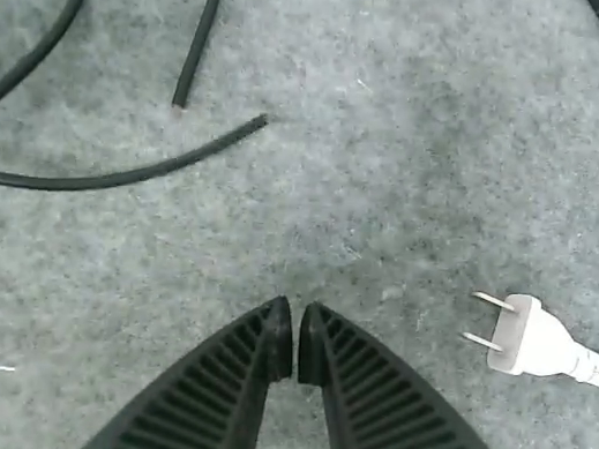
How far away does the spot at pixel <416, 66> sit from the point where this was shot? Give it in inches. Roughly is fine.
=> 6 inches.
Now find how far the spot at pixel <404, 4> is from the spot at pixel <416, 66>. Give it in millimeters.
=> Just about 21 millimeters.
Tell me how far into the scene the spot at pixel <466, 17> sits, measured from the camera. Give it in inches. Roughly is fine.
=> It's 7 inches away.
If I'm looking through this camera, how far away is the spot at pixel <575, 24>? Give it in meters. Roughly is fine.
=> Maybe 0.17 meters.
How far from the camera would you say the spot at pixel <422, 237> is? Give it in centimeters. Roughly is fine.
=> Around 16 centimeters.
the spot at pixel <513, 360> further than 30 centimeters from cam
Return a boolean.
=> False
